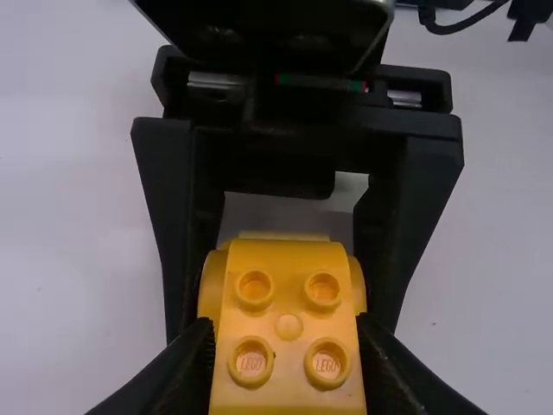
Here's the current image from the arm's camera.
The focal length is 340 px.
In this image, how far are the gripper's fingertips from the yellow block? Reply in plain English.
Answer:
15 mm away.
